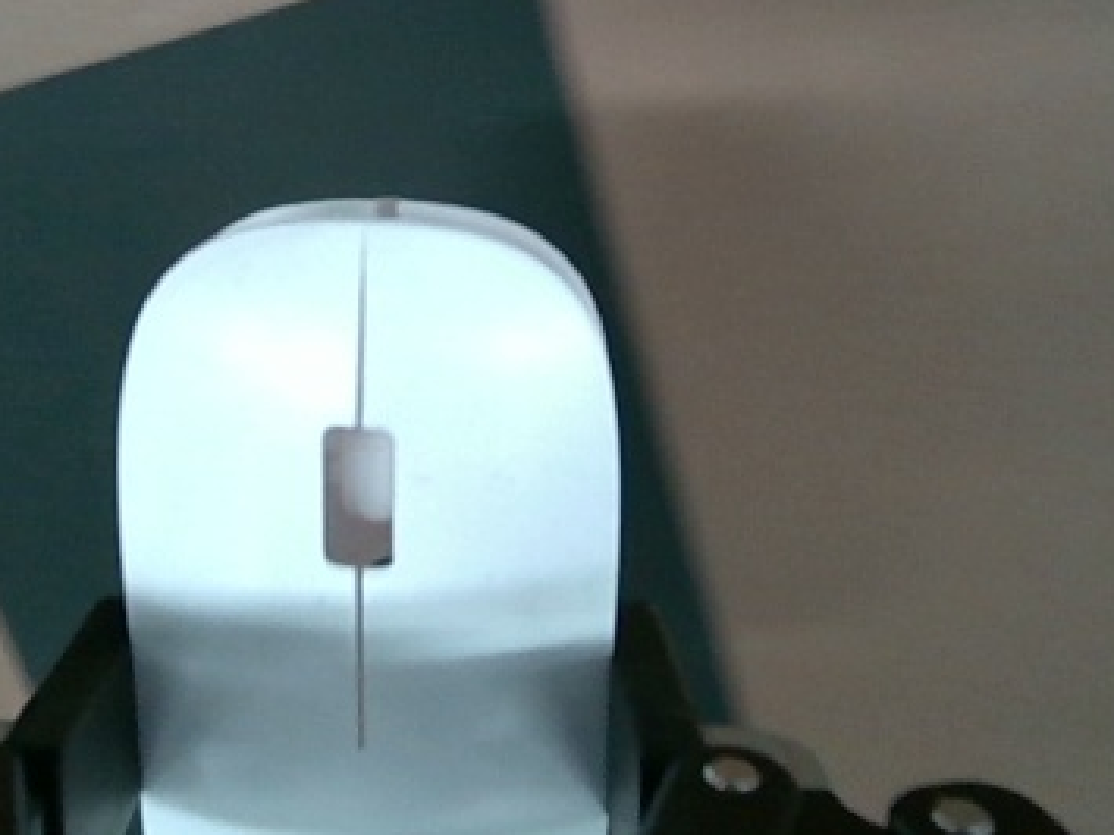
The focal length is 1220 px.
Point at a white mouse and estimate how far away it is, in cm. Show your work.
Location: (371, 437)
Edge pixels: (127, 590), (616, 590)
Apparent size = 616 - 127 = 489 px
True size ≈ 5.5 cm
Distance = focal length × true size / apparent size = 1220 × 5.5 / 489 = 13.7 cm
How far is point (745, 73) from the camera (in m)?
0.242
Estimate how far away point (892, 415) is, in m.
0.258
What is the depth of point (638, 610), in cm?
15.6
